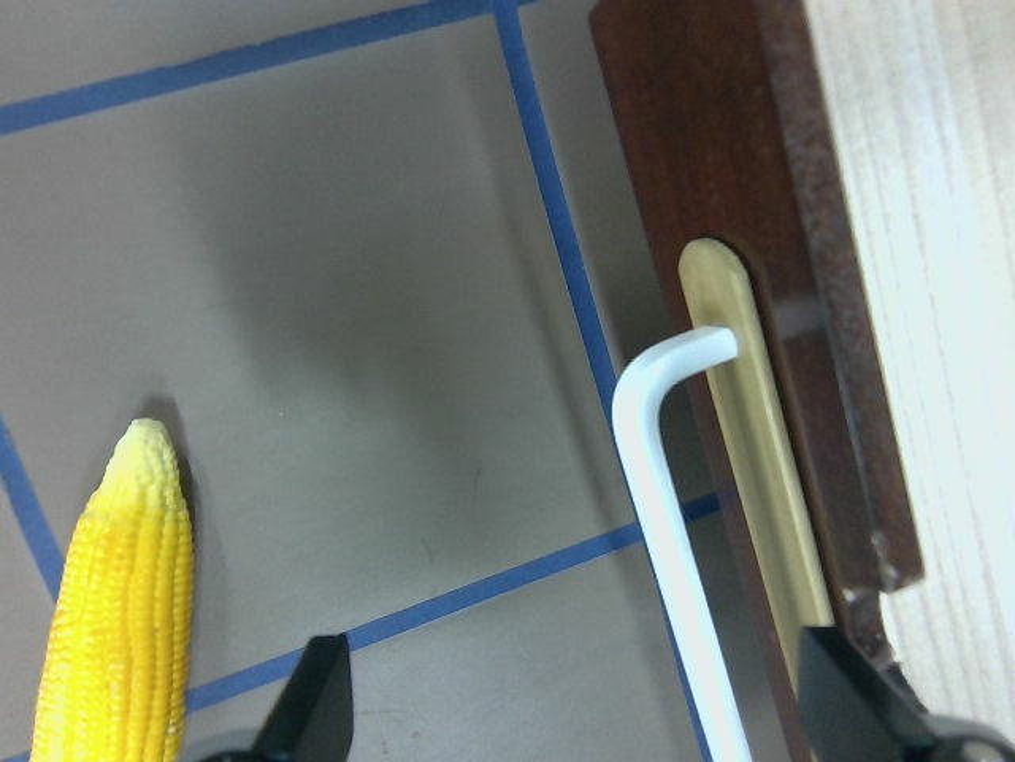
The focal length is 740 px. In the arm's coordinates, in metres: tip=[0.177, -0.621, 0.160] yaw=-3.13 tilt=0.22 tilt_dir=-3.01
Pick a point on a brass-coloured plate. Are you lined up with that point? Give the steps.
Brass-coloured plate: pixel (714, 277)
Spot straight below the gripper: (458, 482)
Error right in the picture ≈ 0.051 m
Error up in the picture ≈ 0.082 m
Picture right, in the arm's axes = (cos(yaw), sin(yaw)) = (cos(-3.13), sin(-3.13)) = (-1.000, -0.012)
Picture up, in the arm's axes = (-sin(yaw), cos(yaw)) = (0.012, -1.000)
Move = error right · picture right + error up · picture up = 0.051 · (-1.000, -0.012) + 0.082 · (0.012, -1.000) = (-0.050, -0.083) m
Target = tip + move = (0.177, -0.621) + (-0.050, -0.083) = (0.127, -0.704) m
Distance to move = √((-0.050)² + (-0.083)²) = 0.097 m
Lined up (within 0.02 m)? 0.097 ≥ 0.02, so no
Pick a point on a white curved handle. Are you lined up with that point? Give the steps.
White curved handle: pixel (695, 350)
Spot straight below the gripper: (458, 482)
Error right in the picture ≈ 0.042 m
Error up in the picture ≈ 0.064 m
Picture right, in the arm's axes = (cos(yaw), sin(yaw)) = (cos(-3.13), sin(-3.13)) = (-1.000, -0.012)
Picture up, in the arm's axes = (-sin(yaw), cos(yaw)) = (0.012, -1.000)
Move = error right · picture right + error up · picture up = 0.042 · (-1.000, -0.012) + 0.064 · (0.012, -1.000) = (-0.041, -0.065) m
Target = tip + move = (0.177, -0.621) + (-0.041, -0.065) = (0.136, -0.686) m
Distance to move = √((-0.041)² + (-0.065)²) = 0.077 m
Lined up (within 0.02 m)? 0.077 ≥ 0.02, so no
